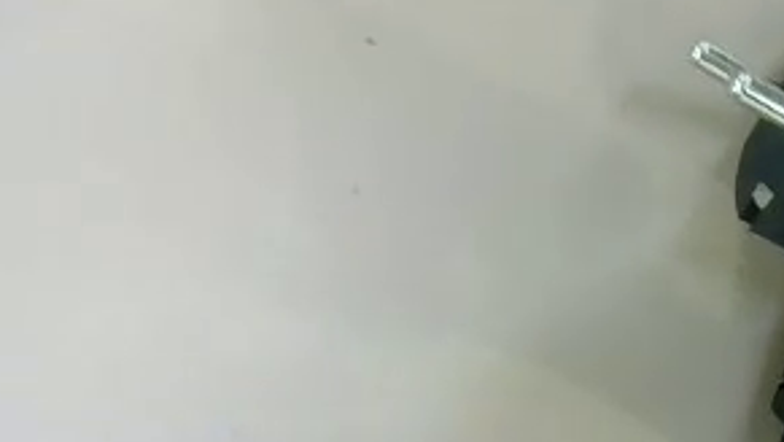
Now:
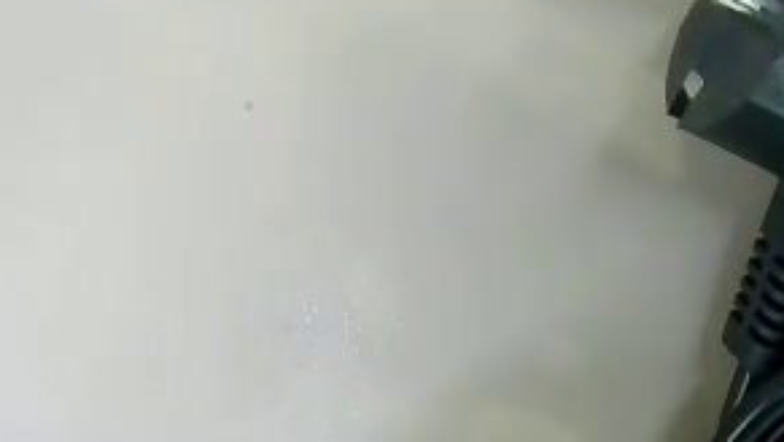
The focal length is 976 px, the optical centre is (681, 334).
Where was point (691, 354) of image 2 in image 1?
[743, 421]
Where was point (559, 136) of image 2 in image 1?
[635, 233]
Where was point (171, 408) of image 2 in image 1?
out of view
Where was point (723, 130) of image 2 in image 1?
out of view
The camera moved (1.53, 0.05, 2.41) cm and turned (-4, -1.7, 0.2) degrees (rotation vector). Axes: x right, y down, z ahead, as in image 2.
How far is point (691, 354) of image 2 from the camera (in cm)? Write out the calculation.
In image 1: (743, 421)
Lens distortion: small
With the camera's turn undone = (743, 421) rotated by (4, 1.7, -0.2) degrees = (772, 352)
Parallax in x = 772 − 691 = 81 px
Pixels from centre = 772 − 681 = 91 px
Depth = (focal length × move right − pixels from centre × move ahead) / parallax = (976 × 1.53 − 91 × 2.41) / 81 = (1493.28 − 219.31) / 81 = 1273.97 / 81 = 15.7 cm
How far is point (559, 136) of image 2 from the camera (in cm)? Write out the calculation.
In image 1: (635, 233)
Lens distortion: small
With the camera's turn undone = (635, 233) rotated by (4, 1.7, -0.2) degrees = (663, 164)
Parallax in x = 663 − 559 = 104 px
Pixels from centre = 663 − 681 = -18 px
Depth = (focal length × move right − pixels from centre × move ahead) / parallax = (976 × 1.53 − (-18) × 2.41) / 104 = (1493.28 − (-43.38)) / 104 = 1536.66 / 104 = 14.8 cm
